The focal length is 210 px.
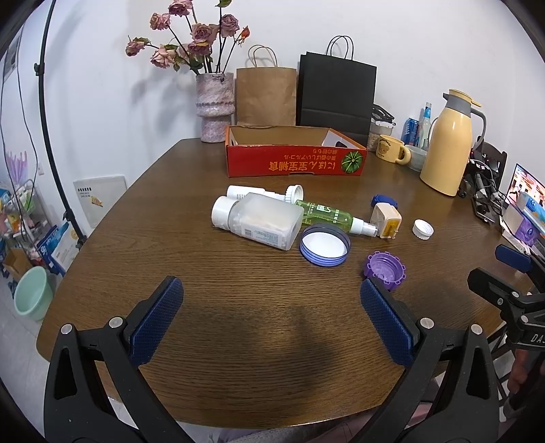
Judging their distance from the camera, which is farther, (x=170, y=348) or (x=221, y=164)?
(x=221, y=164)

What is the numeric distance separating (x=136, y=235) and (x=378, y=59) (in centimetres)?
92.9

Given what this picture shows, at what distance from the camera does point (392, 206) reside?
0.290 metres

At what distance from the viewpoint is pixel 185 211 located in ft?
1.062

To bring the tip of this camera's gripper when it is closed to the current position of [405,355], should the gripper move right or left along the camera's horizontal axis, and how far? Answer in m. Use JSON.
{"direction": "right", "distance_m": 0.050}

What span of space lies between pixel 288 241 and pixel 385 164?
526mm

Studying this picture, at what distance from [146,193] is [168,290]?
356 millimetres

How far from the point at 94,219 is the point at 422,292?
1416 millimetres

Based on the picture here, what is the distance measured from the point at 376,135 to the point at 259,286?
69.0 cm

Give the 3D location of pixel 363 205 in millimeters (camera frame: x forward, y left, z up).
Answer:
(363, -172, 19)

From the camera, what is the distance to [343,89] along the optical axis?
1.818ft

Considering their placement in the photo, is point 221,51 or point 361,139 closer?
point 221,51

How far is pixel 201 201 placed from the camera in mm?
349

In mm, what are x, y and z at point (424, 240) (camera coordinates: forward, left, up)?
(288, -263, -40)

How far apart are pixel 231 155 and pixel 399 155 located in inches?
21.88

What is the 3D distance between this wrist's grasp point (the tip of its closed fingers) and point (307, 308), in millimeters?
94

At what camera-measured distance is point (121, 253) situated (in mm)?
235

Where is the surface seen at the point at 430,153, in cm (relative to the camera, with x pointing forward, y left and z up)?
(46.1, -46.2, 18.3)

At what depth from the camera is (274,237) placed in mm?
249

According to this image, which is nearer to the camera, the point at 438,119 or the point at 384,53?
the point at 438,119

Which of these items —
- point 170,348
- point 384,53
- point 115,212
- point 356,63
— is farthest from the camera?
point 384,53

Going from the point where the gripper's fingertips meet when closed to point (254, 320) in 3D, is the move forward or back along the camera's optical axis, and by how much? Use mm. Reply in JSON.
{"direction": "forward", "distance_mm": 53}

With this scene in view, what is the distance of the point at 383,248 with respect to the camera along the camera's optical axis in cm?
27.0

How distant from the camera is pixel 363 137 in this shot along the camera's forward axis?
0.642 m

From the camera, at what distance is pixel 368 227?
0.897ft

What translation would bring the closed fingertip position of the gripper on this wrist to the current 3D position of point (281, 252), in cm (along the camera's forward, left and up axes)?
(13.0, -1.3, -1.0)

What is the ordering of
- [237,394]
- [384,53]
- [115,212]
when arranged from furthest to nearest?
1. [384,53]
2. [115,212]
3. [237,394]
